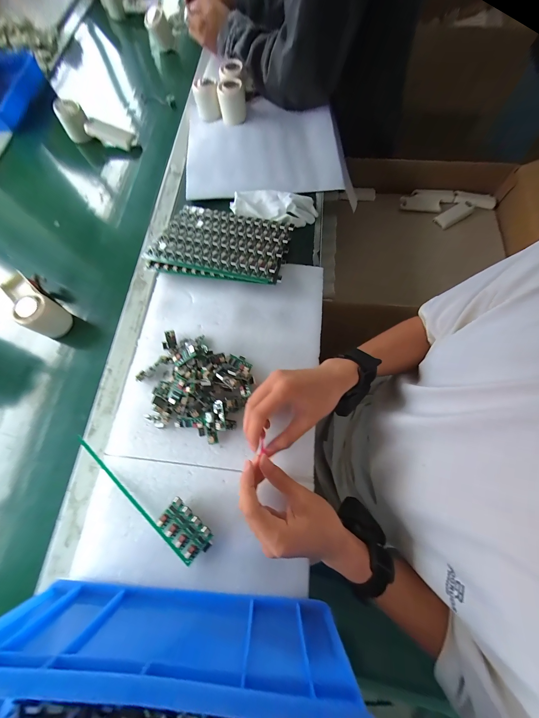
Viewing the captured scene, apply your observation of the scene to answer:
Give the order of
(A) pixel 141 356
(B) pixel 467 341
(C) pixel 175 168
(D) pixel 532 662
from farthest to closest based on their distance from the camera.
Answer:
(C) pixel 175 168
(A) pixel 141 356
(B) pixel 467 341
(D) pixel 532 662

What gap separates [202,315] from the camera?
393 mm

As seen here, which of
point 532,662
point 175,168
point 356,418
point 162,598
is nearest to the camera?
point 532,662

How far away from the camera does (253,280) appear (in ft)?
1.265

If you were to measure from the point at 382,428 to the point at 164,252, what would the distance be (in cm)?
43.9

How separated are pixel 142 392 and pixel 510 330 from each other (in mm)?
417

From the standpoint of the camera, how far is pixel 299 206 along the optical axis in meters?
0.468

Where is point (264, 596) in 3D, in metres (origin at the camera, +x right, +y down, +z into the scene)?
(-0.006, 0.270, 0.282)

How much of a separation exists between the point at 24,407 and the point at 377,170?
922mm

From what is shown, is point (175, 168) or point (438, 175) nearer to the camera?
point (175, 168)

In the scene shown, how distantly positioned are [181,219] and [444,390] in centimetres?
49.8

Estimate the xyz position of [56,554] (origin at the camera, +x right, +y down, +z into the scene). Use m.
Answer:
(-0.280, 0.257, 0.326)

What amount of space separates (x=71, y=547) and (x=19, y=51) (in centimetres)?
120.8

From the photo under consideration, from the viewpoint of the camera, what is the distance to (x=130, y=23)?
779 millimetres

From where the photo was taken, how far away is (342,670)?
0.679ft

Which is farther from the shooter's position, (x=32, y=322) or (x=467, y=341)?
(x=32, y=322)

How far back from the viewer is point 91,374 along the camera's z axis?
1.337 feet

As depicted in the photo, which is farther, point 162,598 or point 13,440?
point 13,440

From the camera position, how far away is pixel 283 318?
38.6 centimetres

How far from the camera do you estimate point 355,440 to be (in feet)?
1.495

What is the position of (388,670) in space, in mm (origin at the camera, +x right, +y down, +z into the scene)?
(263, 692, 552)

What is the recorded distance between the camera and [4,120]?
586 millimetres

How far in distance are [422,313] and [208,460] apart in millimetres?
386
